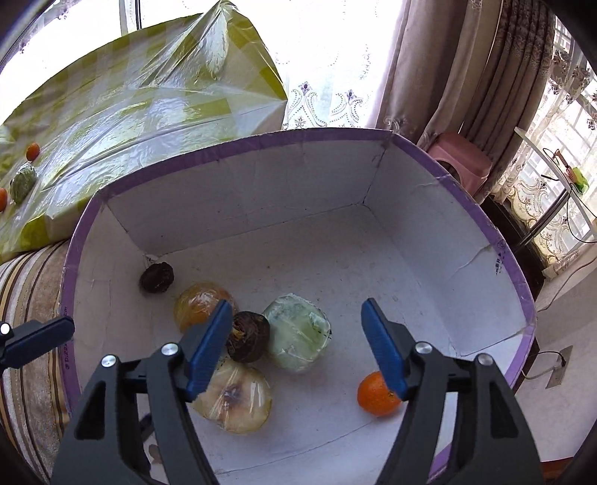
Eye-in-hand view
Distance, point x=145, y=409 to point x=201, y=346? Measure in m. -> Roughly 0.124 metres.
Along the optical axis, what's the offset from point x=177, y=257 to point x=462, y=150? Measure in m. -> Roughly 0.486 metres.
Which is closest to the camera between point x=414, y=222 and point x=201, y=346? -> Point x=201, y=346.
